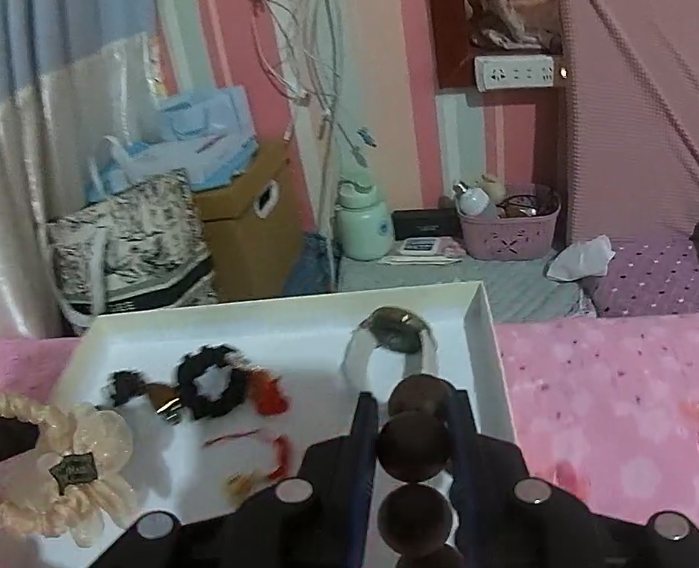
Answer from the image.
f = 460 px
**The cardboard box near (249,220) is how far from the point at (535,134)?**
approx. 0.571 meters

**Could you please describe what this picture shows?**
A black gripper holds a string of dark round beads over a white tray of hair ties and bracelets on a pink surface, with bags, a box and a basket in front of a striped wall behind.

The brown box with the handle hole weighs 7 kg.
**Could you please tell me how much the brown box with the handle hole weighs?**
It weighs 7 kg.

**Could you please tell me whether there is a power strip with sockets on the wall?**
Yes, there is a white one on the wall.

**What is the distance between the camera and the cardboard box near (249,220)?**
approx. 0.776 meters

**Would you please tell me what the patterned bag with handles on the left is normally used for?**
Carrying personal belongings.

